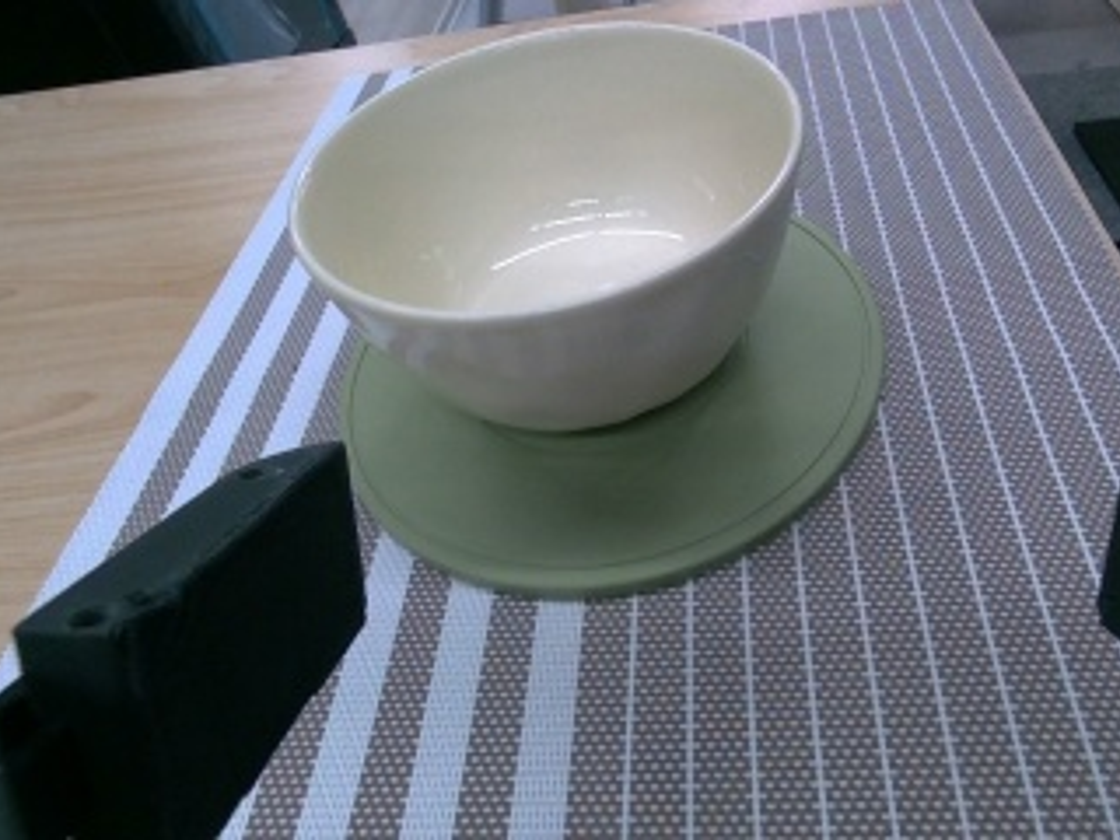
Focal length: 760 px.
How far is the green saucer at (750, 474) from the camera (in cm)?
20.3
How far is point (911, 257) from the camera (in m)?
0.240
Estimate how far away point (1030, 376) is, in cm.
20.4
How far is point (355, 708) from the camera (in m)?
0.170
